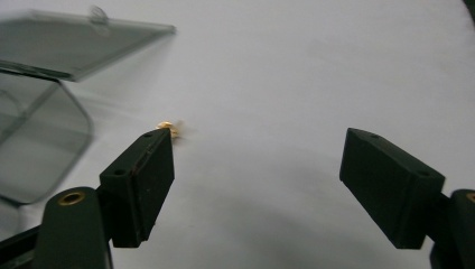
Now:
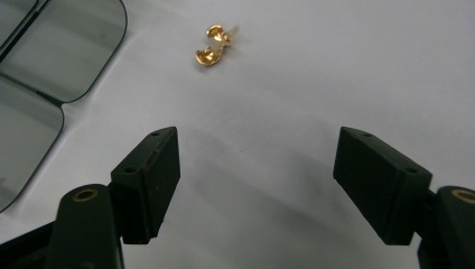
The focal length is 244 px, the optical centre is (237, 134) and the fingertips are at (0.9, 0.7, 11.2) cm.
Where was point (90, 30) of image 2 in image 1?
[58, 139]
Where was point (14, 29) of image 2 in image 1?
out of view
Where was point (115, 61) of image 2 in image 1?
[81, 162]
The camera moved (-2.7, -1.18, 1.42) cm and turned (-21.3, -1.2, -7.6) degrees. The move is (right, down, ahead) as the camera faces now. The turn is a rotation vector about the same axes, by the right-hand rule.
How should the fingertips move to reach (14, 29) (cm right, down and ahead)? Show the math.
In image 1: out of view, so can't triangulate
Depth ≈ 13.8 cm
Right of the camera = (x - centre x) × depth / focal length = (14 - 237) × 13.8 / 244 = -12.6 cm
Down from the camera = (y - centre y) × depth / focal length = (29 - 134) × 13.8 / 244 = -5.9 cm
Offset = (right, down, depth) - fingertips = (-12.6, -5.9, 13.8) - (0.9, 0.7, 11.2) = (-13.5, -6.6, 2.6) cm
Is that point where the fingertips would close? no
